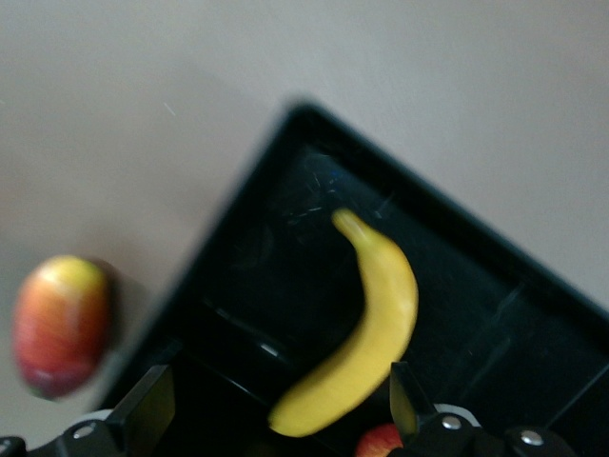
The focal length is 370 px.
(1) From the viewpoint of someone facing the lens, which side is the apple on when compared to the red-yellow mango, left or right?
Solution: left
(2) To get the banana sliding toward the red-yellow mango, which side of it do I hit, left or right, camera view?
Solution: right
